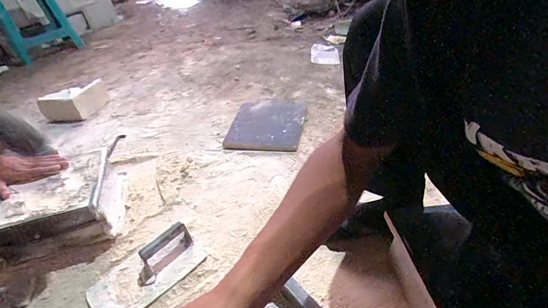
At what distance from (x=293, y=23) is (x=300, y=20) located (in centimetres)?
6.7

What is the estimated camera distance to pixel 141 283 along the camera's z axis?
63.6 cm

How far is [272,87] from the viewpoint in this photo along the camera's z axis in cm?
127.1

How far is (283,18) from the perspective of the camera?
2.067 metres

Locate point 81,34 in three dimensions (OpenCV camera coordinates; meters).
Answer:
(-1.062, -0.657, 1.684)

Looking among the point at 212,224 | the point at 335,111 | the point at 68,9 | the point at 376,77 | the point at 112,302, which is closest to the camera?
the point at 376,77

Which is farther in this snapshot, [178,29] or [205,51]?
[178,29]

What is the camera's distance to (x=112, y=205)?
2.487 ft

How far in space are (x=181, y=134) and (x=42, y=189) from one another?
0.434 metres

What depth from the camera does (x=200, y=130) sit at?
1051 mm

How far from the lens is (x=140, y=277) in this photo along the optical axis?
25.37 inches

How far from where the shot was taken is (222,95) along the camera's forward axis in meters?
1.244

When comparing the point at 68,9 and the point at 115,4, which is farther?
the point at 115,4

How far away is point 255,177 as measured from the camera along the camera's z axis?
0.873m

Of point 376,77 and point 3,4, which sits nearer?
point 376,77

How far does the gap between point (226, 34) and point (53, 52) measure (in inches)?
37.66

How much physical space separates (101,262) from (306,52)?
1.286 metres

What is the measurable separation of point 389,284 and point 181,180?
596mm

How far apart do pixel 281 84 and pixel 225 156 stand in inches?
20.09

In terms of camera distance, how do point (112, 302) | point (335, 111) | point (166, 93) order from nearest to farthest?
point (112, 302) → point (335, 111) → point (166, 93)

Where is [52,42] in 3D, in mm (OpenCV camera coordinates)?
(-1149, -578, 1585)

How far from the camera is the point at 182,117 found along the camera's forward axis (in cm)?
113.8

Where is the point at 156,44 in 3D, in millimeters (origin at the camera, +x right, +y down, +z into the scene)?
(-710, -666, 1843)
